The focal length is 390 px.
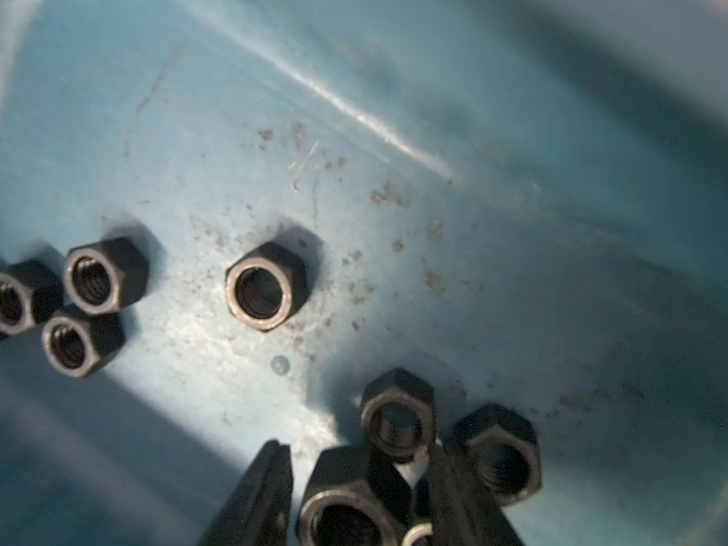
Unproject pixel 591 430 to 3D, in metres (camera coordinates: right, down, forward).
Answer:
(0.053, 0.034, 0.094)

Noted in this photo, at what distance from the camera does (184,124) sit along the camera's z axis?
0.306 ft

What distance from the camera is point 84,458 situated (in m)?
0.13

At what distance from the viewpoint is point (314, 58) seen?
8.4cm

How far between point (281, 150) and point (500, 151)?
5.0 cm

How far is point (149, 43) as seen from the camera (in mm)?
90

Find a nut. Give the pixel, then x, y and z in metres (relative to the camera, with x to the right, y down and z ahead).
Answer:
(348, 526), at (-0.004, 0.058, 0.099)

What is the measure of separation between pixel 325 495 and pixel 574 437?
5.9 centimetres

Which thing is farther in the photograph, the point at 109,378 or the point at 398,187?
the point at 109,378

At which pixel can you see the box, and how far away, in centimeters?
(400, 104), 8.4 centimeters

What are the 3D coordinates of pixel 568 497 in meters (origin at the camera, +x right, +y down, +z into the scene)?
(0.049, 0.050, 0.099)

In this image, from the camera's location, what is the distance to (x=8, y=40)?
97mm

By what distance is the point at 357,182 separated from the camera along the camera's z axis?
0.09m

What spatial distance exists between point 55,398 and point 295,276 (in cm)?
9.6

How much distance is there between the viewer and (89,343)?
105 millimetres

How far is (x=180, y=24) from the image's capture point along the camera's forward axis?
8.7 centimetres

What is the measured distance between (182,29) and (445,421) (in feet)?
0.36

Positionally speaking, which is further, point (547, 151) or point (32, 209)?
point (32, 209)
